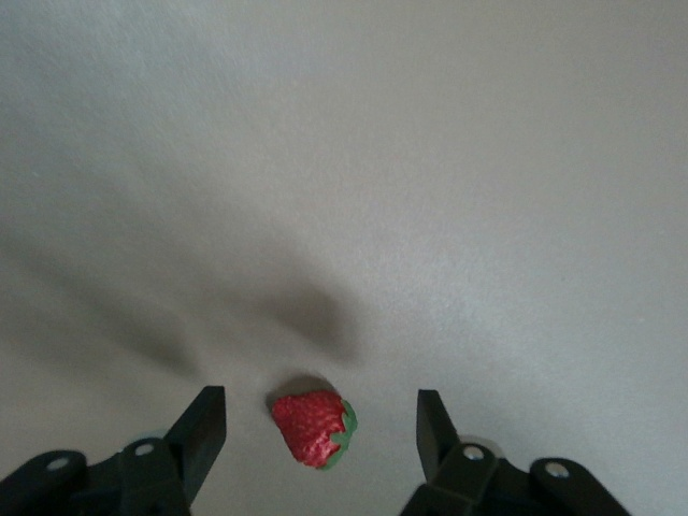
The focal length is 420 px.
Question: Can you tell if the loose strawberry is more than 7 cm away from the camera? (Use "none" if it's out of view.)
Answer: Yep.

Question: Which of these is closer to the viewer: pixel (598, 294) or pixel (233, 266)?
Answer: Pixel (233, 266).

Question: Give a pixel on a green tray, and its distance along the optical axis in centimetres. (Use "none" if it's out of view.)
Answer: none

